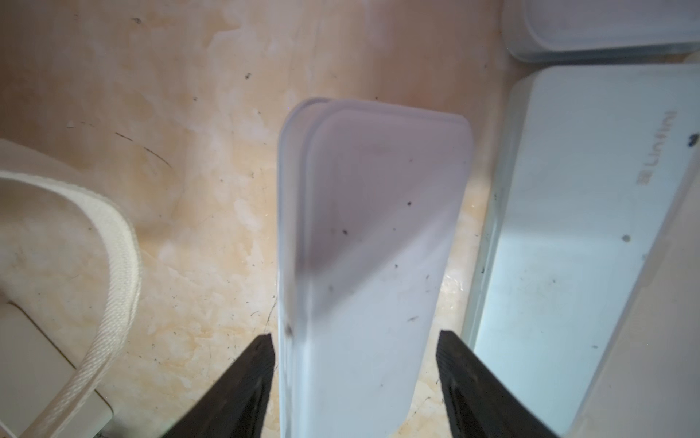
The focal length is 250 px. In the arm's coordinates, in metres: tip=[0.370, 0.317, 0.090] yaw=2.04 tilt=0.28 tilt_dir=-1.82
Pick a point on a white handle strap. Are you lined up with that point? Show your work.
White handle strap: at (110, 339)
Spot straight below the gripper: (377, 264)
Gap right in the image ~ -0.154 m
Gap up in the image ~ -0.035 m
Image right, in the arm's axes = (cos(yaw), sin(yaw)) = (cos(2.04), sin(2.04)) = (-0.452, 0.892)
Image up, in the arm's axes = (-sin(yaw), cos(yaw)) = (-0.892, -0.452)
Move = gap right * image right + gap up * image up = -0.154 * (-0.452, 0.892) + (-0.035) * (-0.892, -0.452) = (0.101, -0.122) m
New position = tip + move = (0.370, 0.317) + (0.101, -0.122) = (0.471, 0.195) m
Distance to move = sqrt(0.101**2 + (-0.122)**2) = 0.158 m
Lined up (within 0.02 m)? 0.158 >= 0.02, so no
